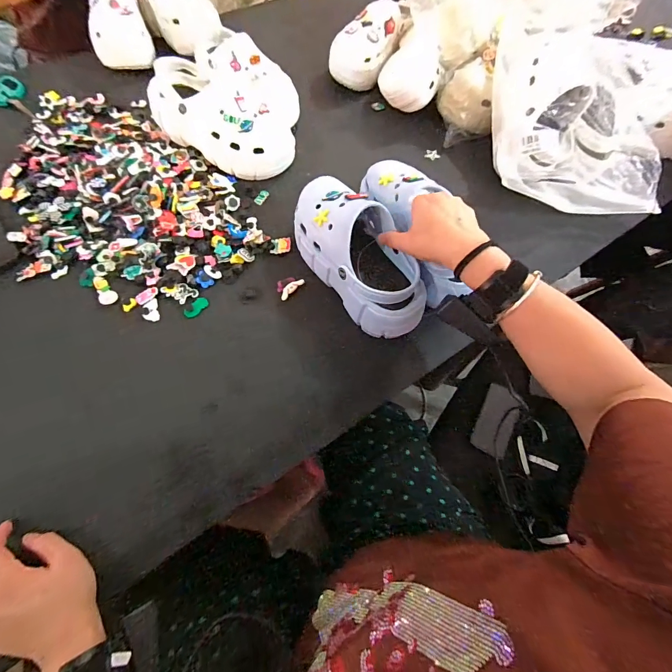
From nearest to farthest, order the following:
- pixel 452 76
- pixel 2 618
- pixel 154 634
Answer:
pixel 2 618 → pixel 154 634 → pixel 452 76

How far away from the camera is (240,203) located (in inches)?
23.50

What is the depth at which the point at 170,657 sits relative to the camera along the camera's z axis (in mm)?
357

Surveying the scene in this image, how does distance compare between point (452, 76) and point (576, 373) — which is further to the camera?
point (452, 76)

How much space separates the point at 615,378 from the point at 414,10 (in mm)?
711

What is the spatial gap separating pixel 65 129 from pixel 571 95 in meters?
0.851

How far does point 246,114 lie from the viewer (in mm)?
566

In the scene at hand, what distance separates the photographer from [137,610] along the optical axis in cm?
35.3

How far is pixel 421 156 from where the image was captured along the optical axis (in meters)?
0.673

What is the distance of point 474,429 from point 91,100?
3.371 feet

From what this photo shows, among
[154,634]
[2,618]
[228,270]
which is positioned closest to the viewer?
[2,618]

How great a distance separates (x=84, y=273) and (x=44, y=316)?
80mm

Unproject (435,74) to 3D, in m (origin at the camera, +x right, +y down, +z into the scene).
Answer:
(0.185, -0.488, 0.657)

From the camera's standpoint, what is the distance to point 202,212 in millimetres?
568

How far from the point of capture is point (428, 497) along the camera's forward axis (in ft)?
1.832

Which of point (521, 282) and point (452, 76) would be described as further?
point (452, 76)

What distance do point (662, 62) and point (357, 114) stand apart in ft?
1.930

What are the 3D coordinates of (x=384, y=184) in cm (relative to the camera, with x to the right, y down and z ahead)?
(7.1, -22.3, 51.9)

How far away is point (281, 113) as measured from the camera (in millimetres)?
598

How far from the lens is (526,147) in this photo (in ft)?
1.790

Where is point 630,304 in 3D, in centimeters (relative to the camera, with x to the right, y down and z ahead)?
(100.1, -10.7, 119.9)

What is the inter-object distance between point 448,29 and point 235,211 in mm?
530

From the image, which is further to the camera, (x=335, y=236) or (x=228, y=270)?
(x=228, y=270)
